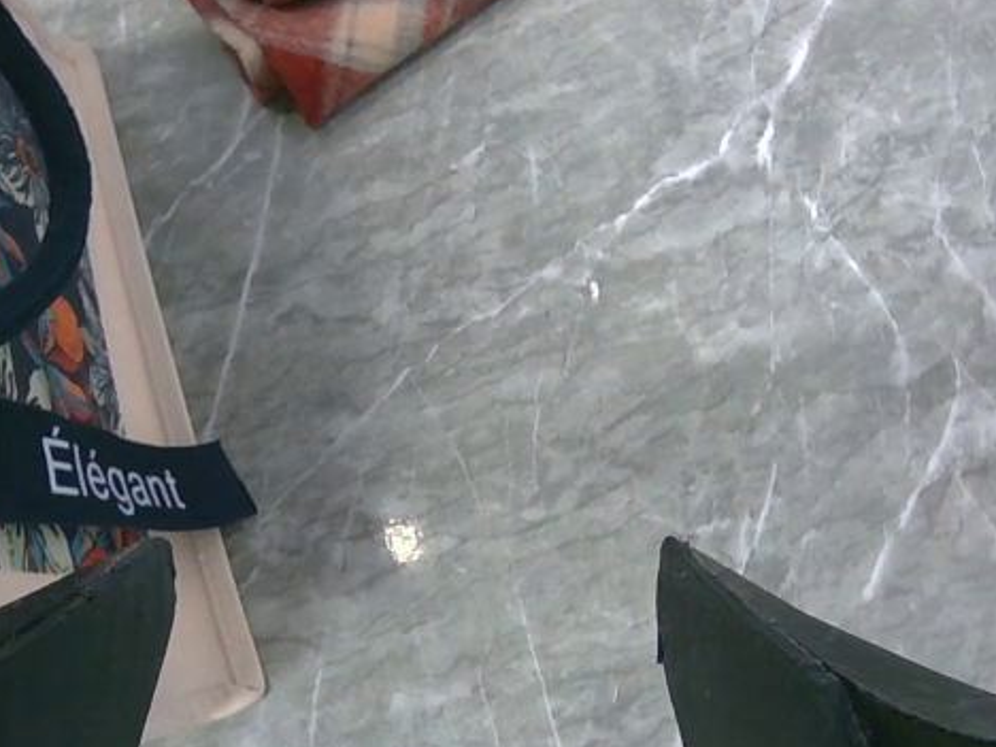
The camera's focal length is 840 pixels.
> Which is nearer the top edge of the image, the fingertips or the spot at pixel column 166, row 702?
The fingertips are nearer the top of the image than the spot at pixel column 166, row 702.
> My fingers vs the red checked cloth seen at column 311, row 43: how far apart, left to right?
Measured sideways from the fingers, the position of the red checked cloth seen at column 311, row 43 is 5 centimetres left.
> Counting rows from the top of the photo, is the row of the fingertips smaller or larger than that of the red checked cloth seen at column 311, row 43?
The row number is larger for the fingertips.
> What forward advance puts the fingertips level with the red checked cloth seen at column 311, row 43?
The along-axis distance from the fingertips to the red checked cloth seen at column 311, row 43 works out to 29 centimetres.
